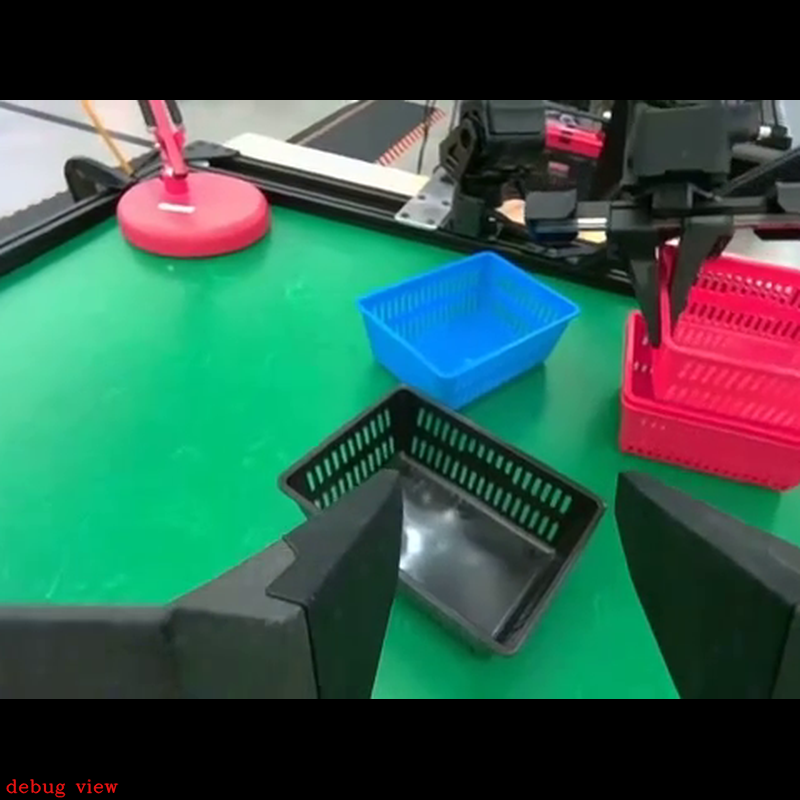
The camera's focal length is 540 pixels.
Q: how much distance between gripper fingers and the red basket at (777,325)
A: approximately 41 centimeters
